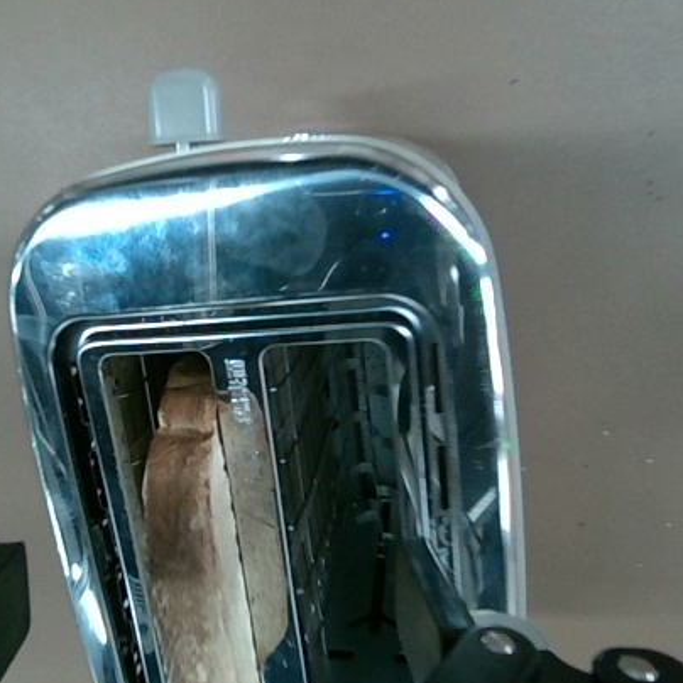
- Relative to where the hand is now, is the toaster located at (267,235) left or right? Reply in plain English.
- From the hand's current position, the toaster located at (267,235) is to the right.
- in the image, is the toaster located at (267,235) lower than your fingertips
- No.
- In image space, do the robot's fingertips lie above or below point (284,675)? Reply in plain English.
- In the frame, the robot's fingertips are above point (284,675).
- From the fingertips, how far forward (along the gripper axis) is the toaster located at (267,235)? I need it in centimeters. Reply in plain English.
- Looking down the gripper's axis, the fingertips are behind the toaster located at (267,235) by 2.1 cm.
